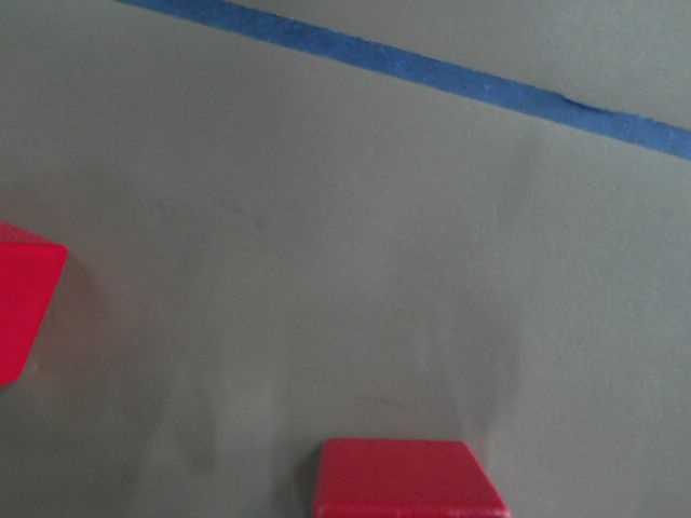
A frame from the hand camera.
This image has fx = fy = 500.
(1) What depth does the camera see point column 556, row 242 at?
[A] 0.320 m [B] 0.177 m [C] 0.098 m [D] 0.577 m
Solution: B
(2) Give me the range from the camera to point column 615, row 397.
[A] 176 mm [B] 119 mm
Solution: A
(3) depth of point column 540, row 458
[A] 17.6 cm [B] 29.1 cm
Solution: A
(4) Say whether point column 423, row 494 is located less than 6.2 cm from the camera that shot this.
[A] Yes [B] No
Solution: B
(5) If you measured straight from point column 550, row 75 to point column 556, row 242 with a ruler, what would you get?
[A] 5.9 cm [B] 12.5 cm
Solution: A
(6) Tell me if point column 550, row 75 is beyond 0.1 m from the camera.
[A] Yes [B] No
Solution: A
